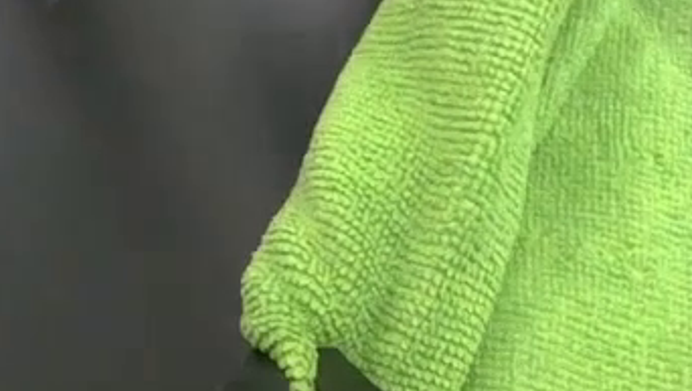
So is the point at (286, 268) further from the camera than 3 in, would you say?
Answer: yes
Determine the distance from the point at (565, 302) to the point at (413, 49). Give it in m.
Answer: 0.057 m
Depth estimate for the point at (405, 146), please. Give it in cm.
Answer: 12.3 cm
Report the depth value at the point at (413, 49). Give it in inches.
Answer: 5.3 in
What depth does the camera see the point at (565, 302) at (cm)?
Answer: 13.2 cm
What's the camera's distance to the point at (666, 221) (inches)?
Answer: 5.5 in
